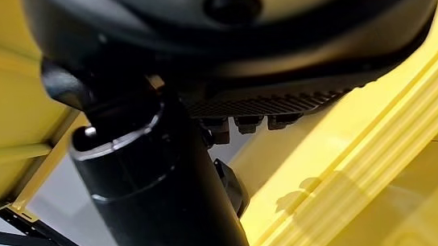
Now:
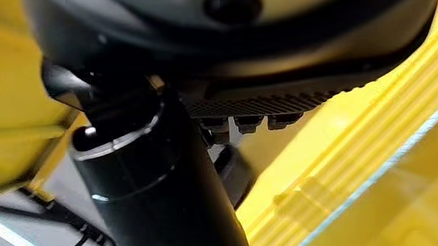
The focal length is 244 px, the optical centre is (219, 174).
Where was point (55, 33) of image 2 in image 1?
on the gripper
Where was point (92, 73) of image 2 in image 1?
on the gripper
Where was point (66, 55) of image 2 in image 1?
on the gripper
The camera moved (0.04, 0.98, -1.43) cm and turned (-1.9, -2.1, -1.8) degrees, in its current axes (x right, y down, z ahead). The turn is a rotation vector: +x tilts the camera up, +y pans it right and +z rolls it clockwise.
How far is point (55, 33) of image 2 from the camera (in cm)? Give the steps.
Same point in image 1: it moves with the camera, so can't triangulate
Estimated depth ≈ 4.6 cm
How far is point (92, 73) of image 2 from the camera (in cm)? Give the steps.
Same point in image 1: it moves with the camera, so can't triangulate
Estimated depth ≈ 5.2 cm
